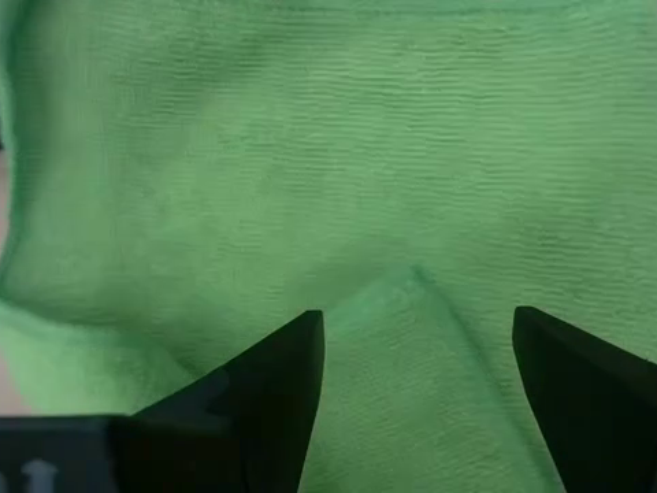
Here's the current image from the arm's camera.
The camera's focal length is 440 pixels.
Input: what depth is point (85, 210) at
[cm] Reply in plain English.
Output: Close to 16.6 centimetres.
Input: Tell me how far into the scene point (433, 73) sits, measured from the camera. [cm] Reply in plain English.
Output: Somewhere near 13.2 centimetres.
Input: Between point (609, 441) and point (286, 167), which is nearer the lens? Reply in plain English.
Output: Point (609, 441) is closer.
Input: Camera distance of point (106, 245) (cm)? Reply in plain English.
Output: Its depth is about 16.3 centimetres.
